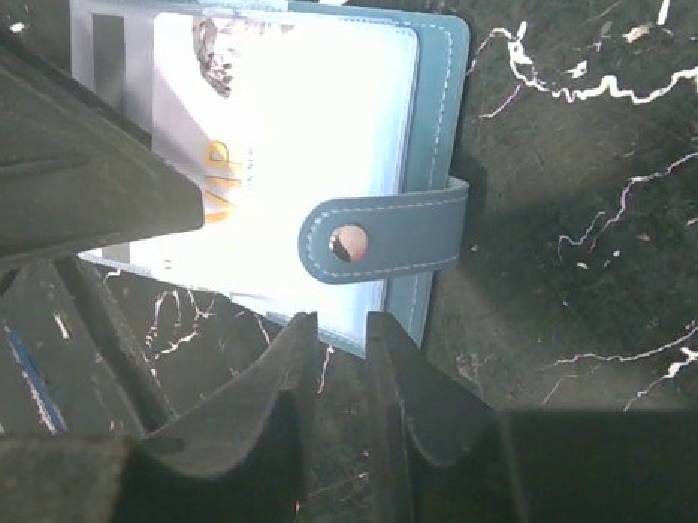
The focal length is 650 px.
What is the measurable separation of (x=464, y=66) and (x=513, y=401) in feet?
0.310

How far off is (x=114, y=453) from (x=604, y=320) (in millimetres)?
153

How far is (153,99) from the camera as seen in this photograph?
0.686 ft

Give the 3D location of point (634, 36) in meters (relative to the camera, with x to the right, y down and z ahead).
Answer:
(0.065, -0.051, 0.146)

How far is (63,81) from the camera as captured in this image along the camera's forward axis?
0.610 ft

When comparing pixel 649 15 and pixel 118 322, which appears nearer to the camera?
pixel 649 15

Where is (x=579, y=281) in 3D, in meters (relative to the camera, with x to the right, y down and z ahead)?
(0.059, 0.005, 0.167)

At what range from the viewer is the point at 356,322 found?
7.69 inches

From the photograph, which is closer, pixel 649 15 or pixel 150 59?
pixel 649 15

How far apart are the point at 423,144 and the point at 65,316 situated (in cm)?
22.5

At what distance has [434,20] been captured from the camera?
0.550ft

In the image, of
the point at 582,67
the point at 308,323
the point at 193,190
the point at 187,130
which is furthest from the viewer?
the point at 187,130

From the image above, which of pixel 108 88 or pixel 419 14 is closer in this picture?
pixel 419 14

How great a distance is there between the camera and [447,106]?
0.171 m

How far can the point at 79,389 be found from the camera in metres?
0.328

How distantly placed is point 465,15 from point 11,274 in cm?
27.1

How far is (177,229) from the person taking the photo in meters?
0.181

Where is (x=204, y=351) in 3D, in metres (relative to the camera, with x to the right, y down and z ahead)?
(-0.058, 0.036, 0.260)

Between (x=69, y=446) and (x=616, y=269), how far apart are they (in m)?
0.151

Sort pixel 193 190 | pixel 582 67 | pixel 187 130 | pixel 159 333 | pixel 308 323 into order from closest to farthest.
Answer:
pixel 308 323
pixel 582 67
pixel 193 190
pixel 187 130
pixel 159 333

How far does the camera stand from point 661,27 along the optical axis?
14.2cm

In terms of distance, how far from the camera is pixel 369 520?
0.231 metres

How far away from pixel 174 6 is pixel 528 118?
0.385ft
